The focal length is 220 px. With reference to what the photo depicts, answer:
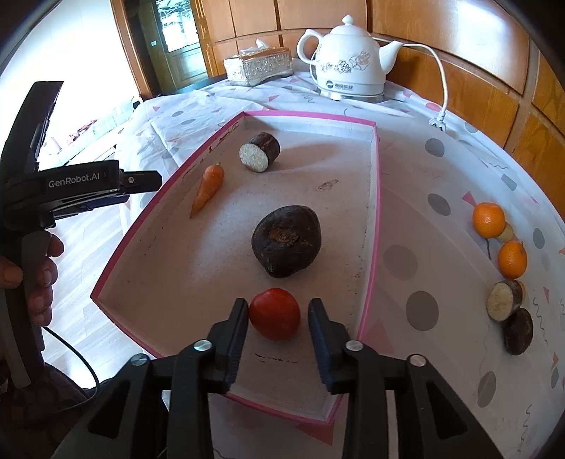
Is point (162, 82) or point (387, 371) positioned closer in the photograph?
point (387, 371)

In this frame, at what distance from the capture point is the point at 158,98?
0.482m

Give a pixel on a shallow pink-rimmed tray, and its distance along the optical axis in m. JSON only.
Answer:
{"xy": [376, 198], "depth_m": 0.149}

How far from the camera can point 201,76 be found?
9.487 feet

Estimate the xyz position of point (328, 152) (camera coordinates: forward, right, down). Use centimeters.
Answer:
(23.0, 5.9, -10.7)

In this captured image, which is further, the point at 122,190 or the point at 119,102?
the point at 119,102

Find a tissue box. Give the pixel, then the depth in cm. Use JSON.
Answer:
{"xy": [260, 65], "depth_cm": 43.3}

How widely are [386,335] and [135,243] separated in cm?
21.1

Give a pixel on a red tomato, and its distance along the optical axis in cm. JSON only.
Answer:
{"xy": [275, 313], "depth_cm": 10.9}

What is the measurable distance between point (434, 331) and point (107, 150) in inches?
98.38

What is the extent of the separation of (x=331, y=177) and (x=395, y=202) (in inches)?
2.64

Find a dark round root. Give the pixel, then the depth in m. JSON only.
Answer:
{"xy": [287, 241], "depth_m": 0.134}

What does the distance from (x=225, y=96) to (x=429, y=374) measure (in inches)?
23.09

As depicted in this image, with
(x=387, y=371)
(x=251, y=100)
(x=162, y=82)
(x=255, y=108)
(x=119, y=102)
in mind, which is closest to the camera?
(x=387, y=371)

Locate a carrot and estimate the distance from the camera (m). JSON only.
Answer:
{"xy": [208, 189], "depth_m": 0.196}

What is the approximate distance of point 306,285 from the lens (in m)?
0.145

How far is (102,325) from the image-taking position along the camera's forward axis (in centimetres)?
67.9

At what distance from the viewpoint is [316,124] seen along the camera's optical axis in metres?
0.250

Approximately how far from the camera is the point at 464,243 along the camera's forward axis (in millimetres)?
150

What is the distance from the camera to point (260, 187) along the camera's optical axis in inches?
8.07

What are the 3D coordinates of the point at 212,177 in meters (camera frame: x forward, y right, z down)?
(0.198, -0.063, -0.066)

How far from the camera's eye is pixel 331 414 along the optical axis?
77 mm

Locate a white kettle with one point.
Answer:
(348,60)
